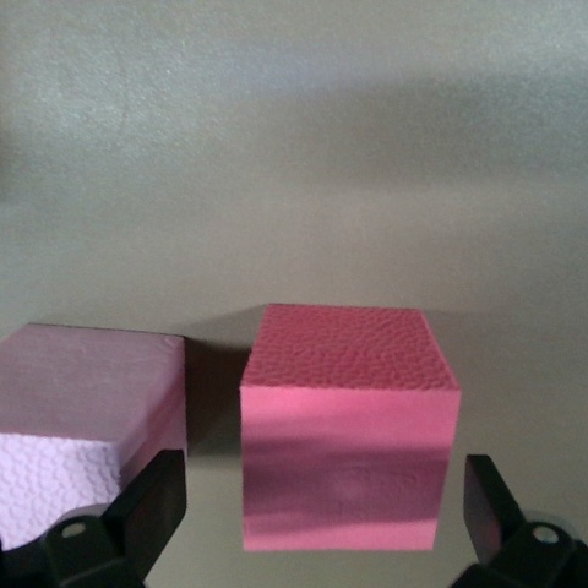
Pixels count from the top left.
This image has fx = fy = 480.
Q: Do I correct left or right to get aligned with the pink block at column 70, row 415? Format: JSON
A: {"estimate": "left"}
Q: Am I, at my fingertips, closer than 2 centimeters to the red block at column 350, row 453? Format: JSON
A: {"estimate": false}
